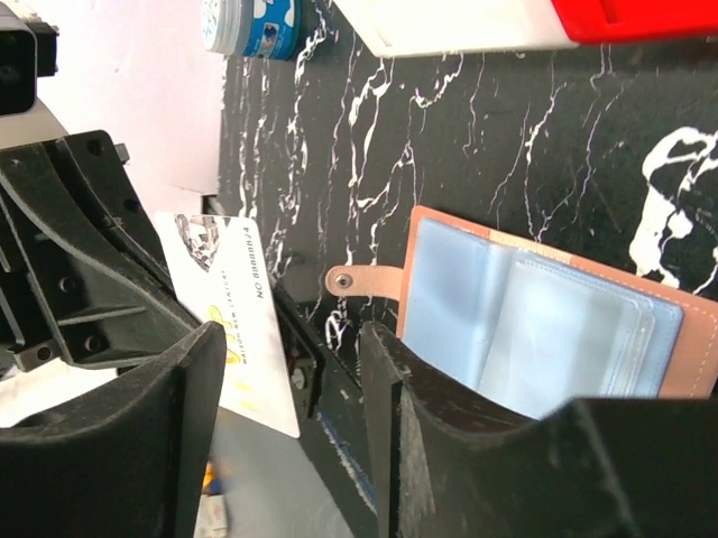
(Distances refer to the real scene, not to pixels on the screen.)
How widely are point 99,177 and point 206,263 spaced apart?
0.278 ft

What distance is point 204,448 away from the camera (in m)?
0.116

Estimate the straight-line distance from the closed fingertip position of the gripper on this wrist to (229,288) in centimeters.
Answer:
3.2

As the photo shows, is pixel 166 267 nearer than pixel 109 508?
No

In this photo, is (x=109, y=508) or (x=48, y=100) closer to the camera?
(x=109, y=508)

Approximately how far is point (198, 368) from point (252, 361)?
6.6 cm

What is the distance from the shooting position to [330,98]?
373 mm

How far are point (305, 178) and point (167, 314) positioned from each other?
0.843 ft

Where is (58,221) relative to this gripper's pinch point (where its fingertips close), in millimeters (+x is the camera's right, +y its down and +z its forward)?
(-101, -39, 40)

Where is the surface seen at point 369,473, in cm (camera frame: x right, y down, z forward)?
(0.7, 15.3, 36.3)

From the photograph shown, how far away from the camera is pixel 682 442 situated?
3.4 cm

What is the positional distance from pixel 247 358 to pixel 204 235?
0.154ft

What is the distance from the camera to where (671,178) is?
0.171 meters

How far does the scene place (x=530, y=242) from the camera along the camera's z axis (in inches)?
8.63

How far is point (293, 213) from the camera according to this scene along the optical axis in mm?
449

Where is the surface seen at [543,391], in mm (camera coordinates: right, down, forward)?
(76, 51, 208)

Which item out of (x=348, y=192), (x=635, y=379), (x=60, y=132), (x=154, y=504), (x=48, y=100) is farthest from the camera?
(x=48, y=100)

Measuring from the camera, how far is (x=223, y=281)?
165 mm

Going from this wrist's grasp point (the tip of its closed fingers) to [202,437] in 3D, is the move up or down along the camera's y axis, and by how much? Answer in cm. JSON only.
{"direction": "down", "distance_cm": 2.2}

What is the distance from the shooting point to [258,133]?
1.691ft

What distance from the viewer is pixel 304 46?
0.406 meters

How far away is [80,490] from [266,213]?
0.472 metres

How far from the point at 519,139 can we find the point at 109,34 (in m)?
0.548

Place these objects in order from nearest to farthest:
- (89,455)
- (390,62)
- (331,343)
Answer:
1. (89,455)
2. (390,62)
3. (331,343)

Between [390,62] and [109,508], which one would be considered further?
[390,62]

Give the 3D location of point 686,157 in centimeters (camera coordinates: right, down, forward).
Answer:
(10.5, -3.6, 16.7)

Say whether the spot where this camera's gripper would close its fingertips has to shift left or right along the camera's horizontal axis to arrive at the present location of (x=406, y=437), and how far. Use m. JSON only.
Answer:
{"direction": "right", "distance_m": 0.029}
